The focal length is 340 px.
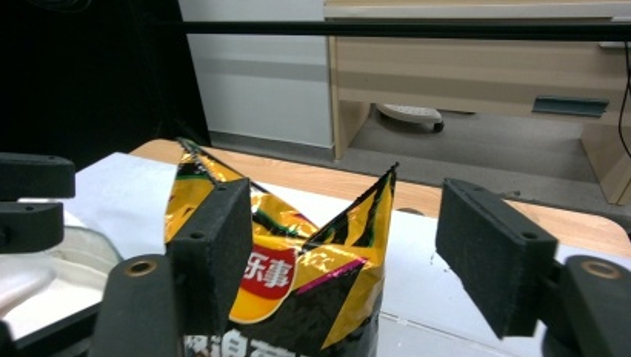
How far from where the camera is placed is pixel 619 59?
105.6 cm

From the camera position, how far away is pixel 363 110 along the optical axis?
1.97m

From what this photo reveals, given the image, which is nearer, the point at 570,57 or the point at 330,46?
the point at 570,57

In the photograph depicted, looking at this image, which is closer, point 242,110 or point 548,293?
point 548,293

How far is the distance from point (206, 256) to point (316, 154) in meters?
1.65

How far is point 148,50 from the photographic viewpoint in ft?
4.56

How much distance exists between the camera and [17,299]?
34.7 cm

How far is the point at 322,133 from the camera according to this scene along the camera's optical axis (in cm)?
164.0

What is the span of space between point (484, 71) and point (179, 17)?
1.19 meters

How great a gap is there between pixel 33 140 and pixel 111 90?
13.81 inches

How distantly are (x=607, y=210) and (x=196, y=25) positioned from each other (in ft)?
5.59

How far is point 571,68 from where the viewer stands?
1.12 meters

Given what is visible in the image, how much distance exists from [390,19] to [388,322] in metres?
1.17

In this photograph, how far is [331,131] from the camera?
1614 mm

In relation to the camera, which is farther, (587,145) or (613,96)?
(587,145)

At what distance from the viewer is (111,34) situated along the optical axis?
1.37 m

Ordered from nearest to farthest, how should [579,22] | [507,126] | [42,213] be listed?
[42,213], [579,22], [507,126]

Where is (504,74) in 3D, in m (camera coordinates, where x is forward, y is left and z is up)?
(1.212, -0.688, 0.379)

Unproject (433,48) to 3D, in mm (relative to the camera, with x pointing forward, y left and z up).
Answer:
(1262, -446, 493)

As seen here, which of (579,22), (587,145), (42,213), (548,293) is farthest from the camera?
(587,145)

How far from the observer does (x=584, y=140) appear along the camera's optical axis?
5.350 ft

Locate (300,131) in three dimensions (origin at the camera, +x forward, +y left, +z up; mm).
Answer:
(1681, 73, 235)
